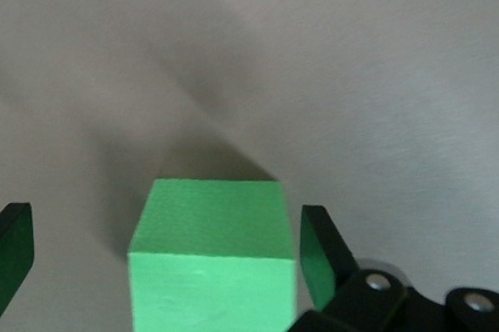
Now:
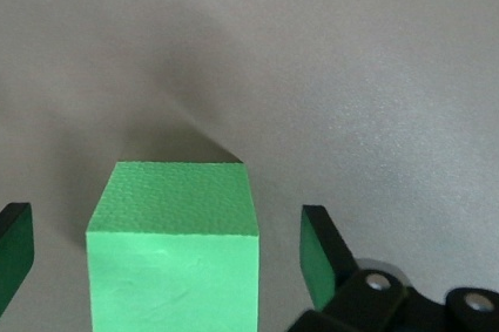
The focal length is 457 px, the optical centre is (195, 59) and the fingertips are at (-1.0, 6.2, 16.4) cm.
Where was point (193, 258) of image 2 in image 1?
[229, 279]
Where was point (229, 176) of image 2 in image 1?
[265, 196]
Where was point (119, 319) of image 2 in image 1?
out of view
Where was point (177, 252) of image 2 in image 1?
[214, 273]
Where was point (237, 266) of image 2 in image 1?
[272, 288]
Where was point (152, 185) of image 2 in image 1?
[190, 205]
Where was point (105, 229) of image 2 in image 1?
[146, 249]
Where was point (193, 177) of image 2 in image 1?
[230, 196]
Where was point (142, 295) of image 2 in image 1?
[182, 312]
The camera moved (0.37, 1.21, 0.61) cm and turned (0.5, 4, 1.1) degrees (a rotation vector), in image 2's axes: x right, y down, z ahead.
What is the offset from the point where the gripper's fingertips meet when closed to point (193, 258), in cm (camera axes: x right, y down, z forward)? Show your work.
Match in image 1: (229, 279)
Lens distortion: small
Corrected for the turn = (229, 279) rotated by (-0.5, -4, -1.1) degrees = (201, 283)
Shift in y = 283 - 258 = 25 px
Pixels from centre = 283 - 59 = 224 px
Depth = (focal length × move down - pixels from centre × move ahead) / shift = (457 × 1.21 - 224 × 0.61) / 25 = (552.97 - 136.64) / 25 = 416.33 / 25 = 16.7 cm
Right of the camera = (x - centre x) × depth / focal length = (193 - 195) × 16.7 / 457 = -0.1 cm
Down from the camera = (y - centre y) × depth / focal length = (258 - 59) × 16.7 / 457 = 7.3 cm
From the fingertips = (right, down, depth) - fingertips = (-0.1, 7.3, 16.7) - (-1.0, 6.2, 16.4) = (0.9, 1.1, 0.3) cm
Between the fingers? maybe
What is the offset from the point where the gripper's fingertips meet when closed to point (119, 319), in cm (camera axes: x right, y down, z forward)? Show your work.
Match in image 1: out of view, so can't triangulate
Depth ≈ 16.1 cm
Right of the camera = (x - centre x) × depth / focal length = (119 - 195) × 16.1 / 457 = -2.7 cm
Down from the camera = (y - centre y) × depth / focal length = (319 - 59) × 16.1 / 457 = 9.2 cm
From the fingertips = (right, down, depth) - fingertips = (-2.7, 9.2, 16.1) - (-1.0, 6.2, 16.4) = (-1.7, 3.0, -0.3) cm
Between the fingers? no
